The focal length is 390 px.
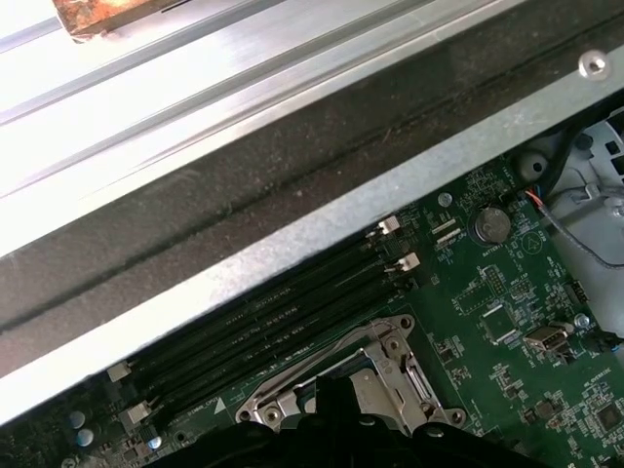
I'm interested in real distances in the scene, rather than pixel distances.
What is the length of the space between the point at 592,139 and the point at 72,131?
1.005 ft

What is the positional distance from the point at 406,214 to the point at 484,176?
0.05 meters

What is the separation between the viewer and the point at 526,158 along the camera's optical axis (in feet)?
0.76

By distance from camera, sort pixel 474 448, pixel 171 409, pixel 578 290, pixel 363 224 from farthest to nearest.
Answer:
1. pixel 578 290
2. pixel 171 409
3. pixel 474 448
4. pixel 363 224

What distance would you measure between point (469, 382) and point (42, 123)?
0.27 metres

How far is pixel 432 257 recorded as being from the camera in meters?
0.21

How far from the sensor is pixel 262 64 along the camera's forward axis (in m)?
0.23

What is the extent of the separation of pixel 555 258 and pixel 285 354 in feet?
0.52

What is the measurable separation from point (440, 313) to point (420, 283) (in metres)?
0.02

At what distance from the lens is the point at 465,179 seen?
8.38 inches

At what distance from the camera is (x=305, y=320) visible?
0.20m

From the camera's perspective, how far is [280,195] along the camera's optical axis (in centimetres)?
5.3

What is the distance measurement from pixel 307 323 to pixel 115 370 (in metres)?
0.09

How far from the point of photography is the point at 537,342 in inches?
7.82

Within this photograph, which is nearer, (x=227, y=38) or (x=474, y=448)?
(x=474, y=448)

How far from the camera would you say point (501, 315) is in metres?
0.21

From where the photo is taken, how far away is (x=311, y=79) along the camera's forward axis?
0.762 ft

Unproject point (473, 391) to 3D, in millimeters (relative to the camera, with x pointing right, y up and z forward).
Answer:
(85, -81, 202)

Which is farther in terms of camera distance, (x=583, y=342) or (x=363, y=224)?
(x=583, y=342)

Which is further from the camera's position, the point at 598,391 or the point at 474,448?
the point at 598,391

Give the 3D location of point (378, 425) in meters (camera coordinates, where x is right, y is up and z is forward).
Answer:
(0.019, -0.053, 0.109)

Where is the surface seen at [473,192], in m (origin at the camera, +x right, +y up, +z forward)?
(0.089, 0.026, 0.213)

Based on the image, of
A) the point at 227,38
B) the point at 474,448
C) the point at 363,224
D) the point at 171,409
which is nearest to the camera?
the point at 363,224
